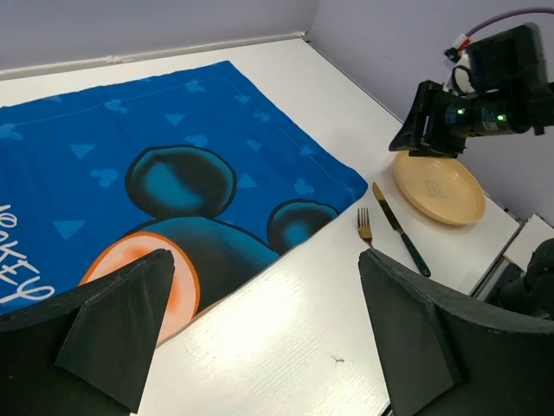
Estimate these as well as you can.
the point at <438, 226> to the point at <65, 350> depth separation - 0.537 m.
depth reading for the fork at <363, 225> - 0.553 m.
the fork at <363, 225> / the point at <277, 236> distance - 0.154 m.
distance from camera to the point at <502, 262> - 0.602 m.
distance camera to the point at <252, 274> - 0.443 m.
